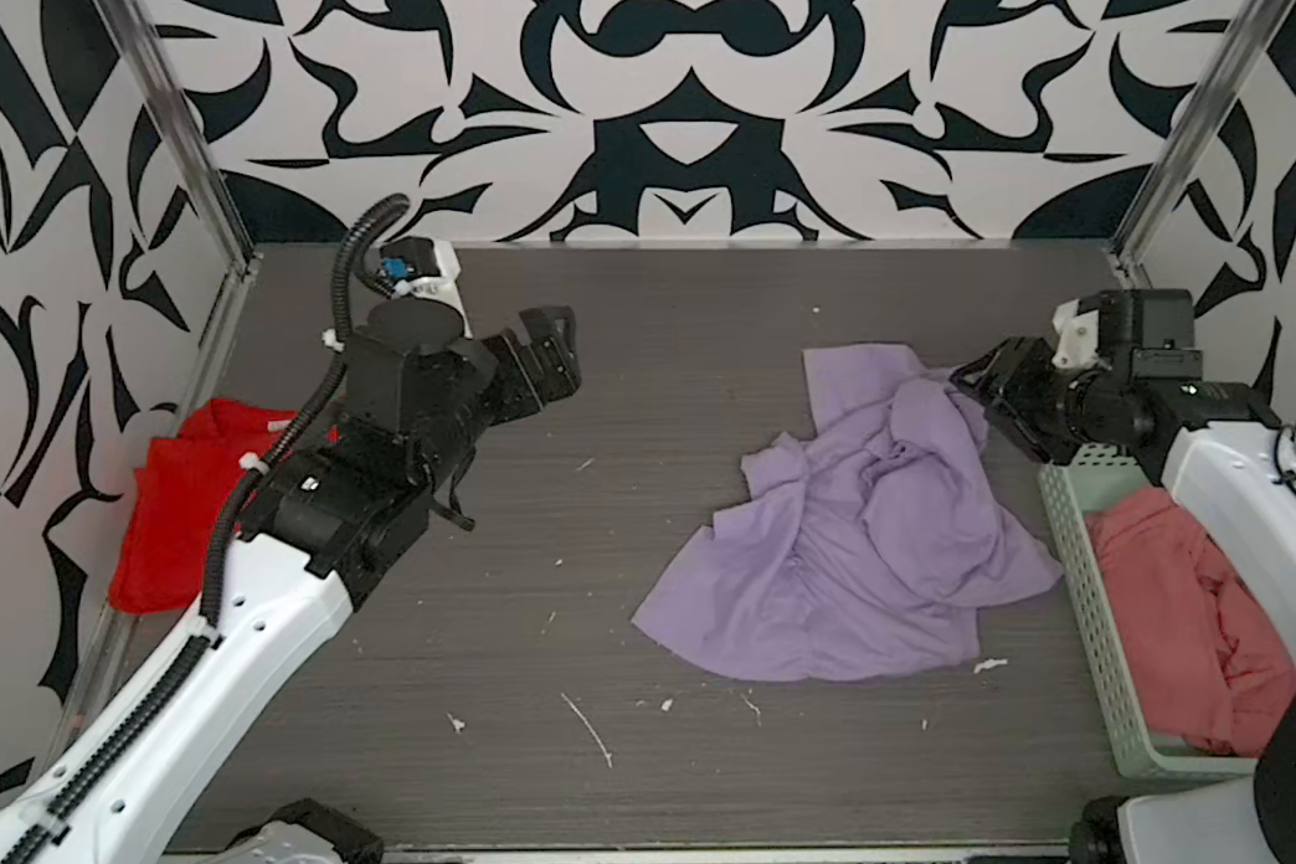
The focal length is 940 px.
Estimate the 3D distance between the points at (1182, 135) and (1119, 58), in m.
0.137
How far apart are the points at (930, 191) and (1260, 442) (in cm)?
70.4
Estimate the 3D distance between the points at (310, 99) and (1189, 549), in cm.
104.9
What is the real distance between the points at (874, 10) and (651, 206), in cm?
36.9
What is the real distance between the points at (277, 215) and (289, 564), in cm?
85.8
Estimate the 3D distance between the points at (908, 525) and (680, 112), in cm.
53.4
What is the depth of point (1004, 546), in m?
0.939
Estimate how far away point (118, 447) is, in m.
0.999
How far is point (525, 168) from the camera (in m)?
1.176
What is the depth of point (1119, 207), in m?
1.240
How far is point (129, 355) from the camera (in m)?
1.012
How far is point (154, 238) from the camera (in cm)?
108.9
